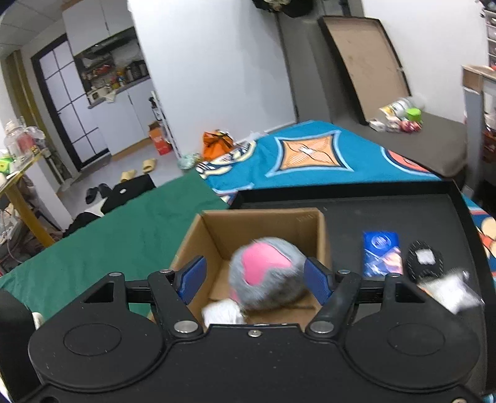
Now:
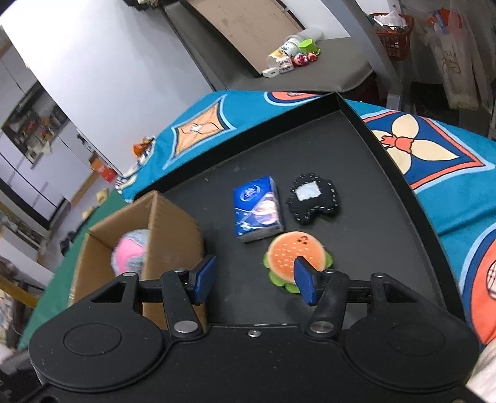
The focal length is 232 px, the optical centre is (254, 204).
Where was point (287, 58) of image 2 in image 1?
[397, 119]
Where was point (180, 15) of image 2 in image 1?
[315, 35]
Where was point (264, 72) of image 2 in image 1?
[372, 123]
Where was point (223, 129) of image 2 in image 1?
[339, 165]
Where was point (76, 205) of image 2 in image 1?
[116, 161]
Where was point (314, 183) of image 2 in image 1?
[430, 251]
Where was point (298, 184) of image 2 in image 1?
[416, 248]
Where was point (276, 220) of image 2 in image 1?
[401, 273]
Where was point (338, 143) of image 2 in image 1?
[445, 224]
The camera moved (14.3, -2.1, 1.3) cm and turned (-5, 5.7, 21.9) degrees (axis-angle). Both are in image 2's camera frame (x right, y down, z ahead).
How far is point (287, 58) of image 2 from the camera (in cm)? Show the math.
Same point in image 1: (397, 119)
Lens distortion: too large to triangulate
Depth by eye ≈ 54.5 cm
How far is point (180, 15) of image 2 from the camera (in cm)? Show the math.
Same point in image 1: (315, 35)
Lens distortion: too large to triangulate
Depth by eye ≈ 51.3 cm
